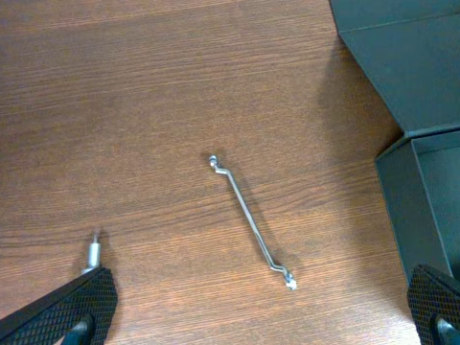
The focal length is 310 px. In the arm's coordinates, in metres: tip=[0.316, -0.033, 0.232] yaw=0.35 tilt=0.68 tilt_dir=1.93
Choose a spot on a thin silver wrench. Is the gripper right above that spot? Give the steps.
Thin silver wrench: at (277, 267)
Going straight down, the gripper lands at: (264, 256)
Error right in the image ≈ 0.013 m
Error up in the image ≈ -0.010 m
Image right, in the arm's axes = (cos(yaw), sin(yaw)) = (cos(0.35), sin(0.35)) = (0.939, 0.343)
Image up, in the arm's axes = (-sin(yaw), cos(yaw)) = (-0.343, 0.939)
Move = error right × image right + error up × image up = 0.013 × (0.939, 0.343) + (-0.010) × (-0.343, 0.939) = (0.016, -0.005) m
Target = tip + move = (0.316, -0.033) + (0.016, -0.005) = (0.332, -0.038) m
Length of the move = √(0.016² + (-0.005)²) = 0.017 m
Lined up (within 0.02 m)? 0.017 < 0.02, so yes
